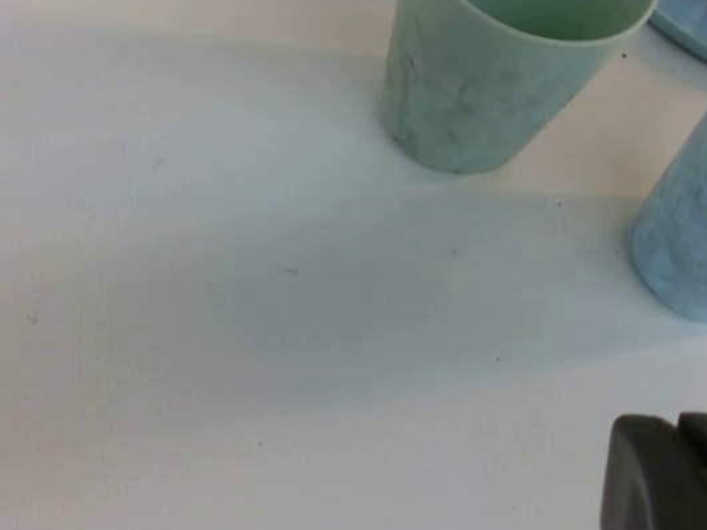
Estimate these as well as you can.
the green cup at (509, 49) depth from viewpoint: 239 mm
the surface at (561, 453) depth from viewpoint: 268 mm
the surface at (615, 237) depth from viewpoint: 315 mm
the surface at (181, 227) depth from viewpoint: 284 mm
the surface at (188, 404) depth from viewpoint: 254 mm
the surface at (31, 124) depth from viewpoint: 294 mm
